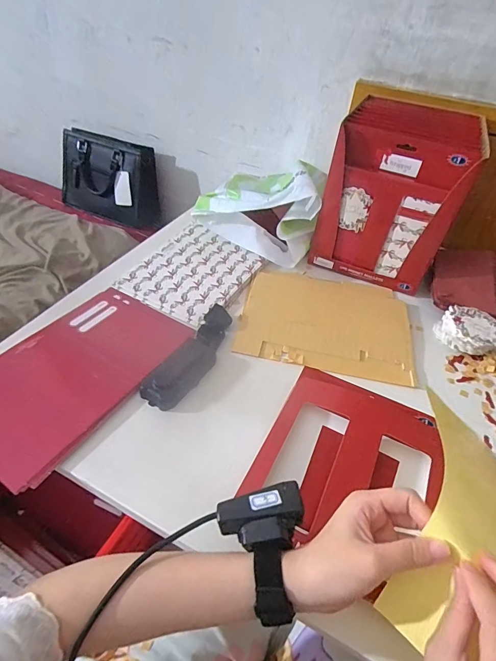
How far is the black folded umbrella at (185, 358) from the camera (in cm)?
51.1
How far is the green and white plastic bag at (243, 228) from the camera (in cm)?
73.9
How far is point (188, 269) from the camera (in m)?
0.644
